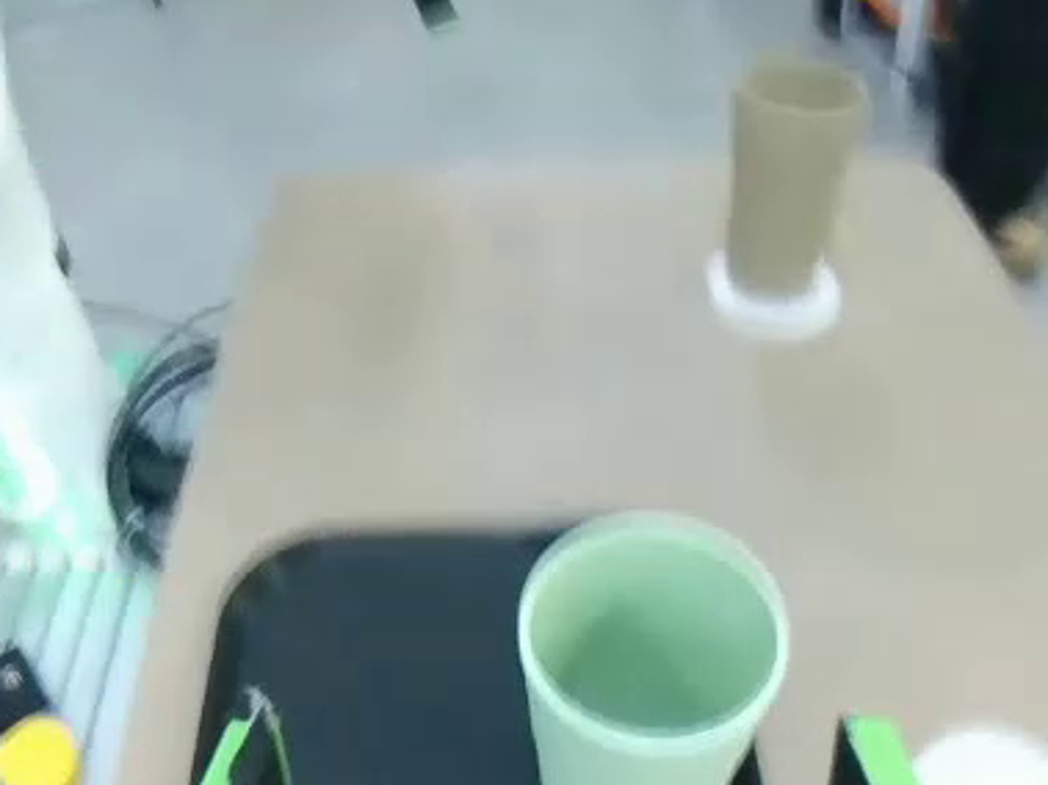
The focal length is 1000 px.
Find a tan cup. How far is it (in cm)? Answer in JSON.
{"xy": [797, 109], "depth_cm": 63.8}
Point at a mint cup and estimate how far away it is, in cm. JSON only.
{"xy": [651, 617], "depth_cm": 36.8}
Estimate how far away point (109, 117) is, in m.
2.79
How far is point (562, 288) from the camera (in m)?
0.71
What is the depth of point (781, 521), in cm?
56.0
